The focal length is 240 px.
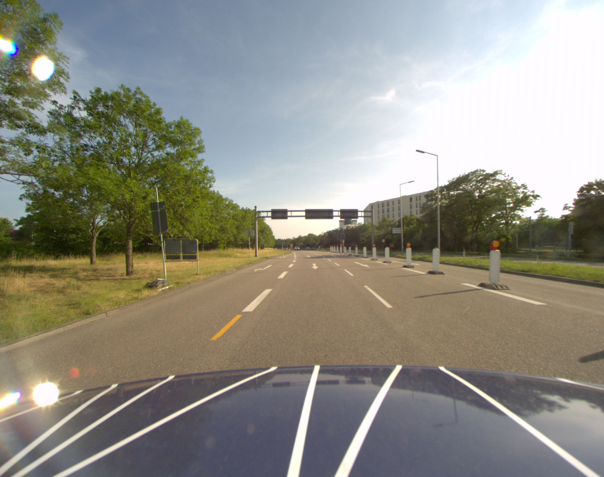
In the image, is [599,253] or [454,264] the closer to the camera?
[454,264]

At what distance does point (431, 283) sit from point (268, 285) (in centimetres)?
670

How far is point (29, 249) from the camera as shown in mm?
25708

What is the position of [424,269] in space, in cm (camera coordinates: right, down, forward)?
(720, 184, 1366)

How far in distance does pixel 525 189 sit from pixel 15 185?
4293 centimetres

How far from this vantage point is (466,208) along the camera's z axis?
1481 inches

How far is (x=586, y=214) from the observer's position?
33541 millimetres

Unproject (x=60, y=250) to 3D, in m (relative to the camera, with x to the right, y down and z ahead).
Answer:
(-26.39, 1.39, 28.53)

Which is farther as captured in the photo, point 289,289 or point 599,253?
point 599,253

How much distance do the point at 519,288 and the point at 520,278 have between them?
2.69 meters

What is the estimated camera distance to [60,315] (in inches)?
263

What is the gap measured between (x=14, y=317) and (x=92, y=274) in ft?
32.7

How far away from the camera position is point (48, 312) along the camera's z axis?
7131mm

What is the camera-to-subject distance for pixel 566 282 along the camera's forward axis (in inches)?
303

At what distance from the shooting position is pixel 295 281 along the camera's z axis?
1125 centimetres

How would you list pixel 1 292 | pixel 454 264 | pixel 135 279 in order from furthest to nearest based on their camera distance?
pixel 454 264, pixel 135 279, pixel 1 292

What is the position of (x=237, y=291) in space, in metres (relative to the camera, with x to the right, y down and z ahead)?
(-2.43, 2.05, 9.41)

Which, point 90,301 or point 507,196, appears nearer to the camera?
point 90,301

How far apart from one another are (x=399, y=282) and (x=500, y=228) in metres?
30.9

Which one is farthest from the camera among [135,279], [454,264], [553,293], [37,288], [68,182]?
[454,264]

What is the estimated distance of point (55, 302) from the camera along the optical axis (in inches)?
341

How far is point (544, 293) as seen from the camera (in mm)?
6723

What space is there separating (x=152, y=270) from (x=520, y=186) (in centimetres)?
4139
